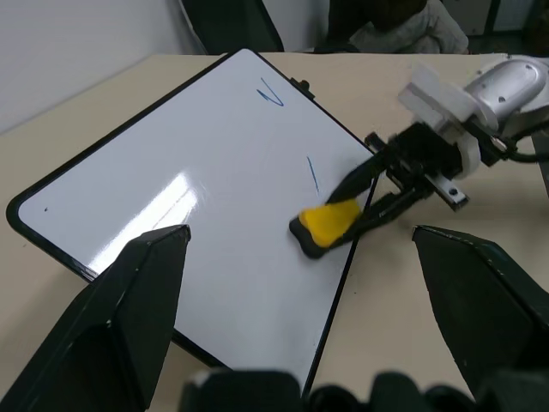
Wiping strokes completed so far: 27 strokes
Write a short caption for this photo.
Robot arm wiping a whiteboard
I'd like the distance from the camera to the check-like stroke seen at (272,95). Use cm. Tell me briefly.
Around 33 centimetres.
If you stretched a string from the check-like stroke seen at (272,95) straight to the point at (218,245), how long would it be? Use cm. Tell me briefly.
~18 centimetres
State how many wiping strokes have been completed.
27 strokes
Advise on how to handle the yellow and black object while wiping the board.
Keep a firm grip on it and press it flat against the board with light, even pressure.
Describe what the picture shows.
A robotic gripper holds a yellow and black eraser against a black-framed whiteboard with a few blue marks, lying on a beige table.
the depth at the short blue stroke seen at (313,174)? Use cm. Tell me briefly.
That's 31 centimetres.
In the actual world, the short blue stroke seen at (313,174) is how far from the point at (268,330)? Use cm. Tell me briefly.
I'd say 15 centimetres.
